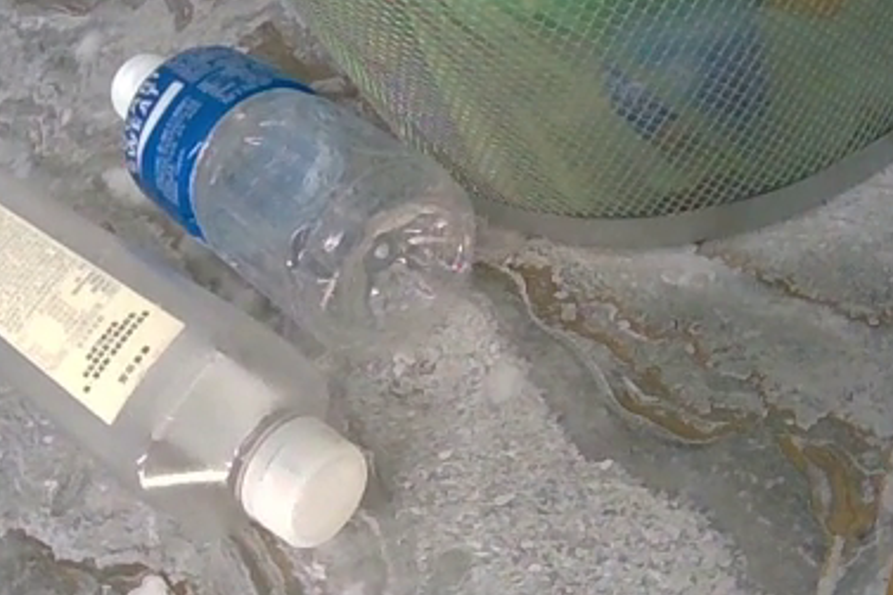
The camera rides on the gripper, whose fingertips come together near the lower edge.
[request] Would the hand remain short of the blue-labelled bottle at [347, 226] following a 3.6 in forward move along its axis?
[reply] yes
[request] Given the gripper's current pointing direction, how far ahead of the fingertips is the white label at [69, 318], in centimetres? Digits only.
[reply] 16.4
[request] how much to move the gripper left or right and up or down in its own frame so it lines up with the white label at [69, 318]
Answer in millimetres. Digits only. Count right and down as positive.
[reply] (-105, 68)
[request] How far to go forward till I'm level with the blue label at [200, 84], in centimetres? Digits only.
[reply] 22.2
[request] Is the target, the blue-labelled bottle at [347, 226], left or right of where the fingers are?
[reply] left
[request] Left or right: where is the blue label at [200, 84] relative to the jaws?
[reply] left
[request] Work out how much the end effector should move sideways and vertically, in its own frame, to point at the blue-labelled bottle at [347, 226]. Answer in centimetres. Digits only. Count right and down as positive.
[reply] (-2.2, 3.6)
